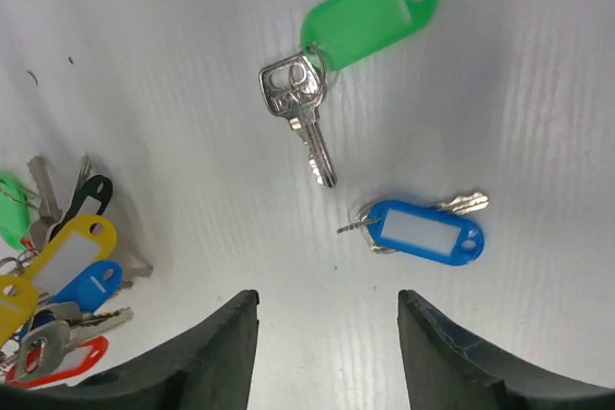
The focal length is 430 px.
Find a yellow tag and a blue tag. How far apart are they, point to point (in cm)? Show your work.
Yellow tag: at (86, 239), depth ≈ 18.5 cm
Blue tag: at (432, 234), depth ≈ 17.7 cm
Offset in the image plane ≈ 14.9 cm
Depth offset = 18.5 - 17.7 = 0.8 cm
Total distance = sqrt(offset in the image plane^2 + depth offset^2) = sqrt(14.9^2 + 0.8^2) = 14.9 cm
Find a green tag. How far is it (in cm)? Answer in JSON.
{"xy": [9, 198], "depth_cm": 21.8}
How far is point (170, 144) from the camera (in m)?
0.19
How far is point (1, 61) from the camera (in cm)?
18.8
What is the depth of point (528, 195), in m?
0.16
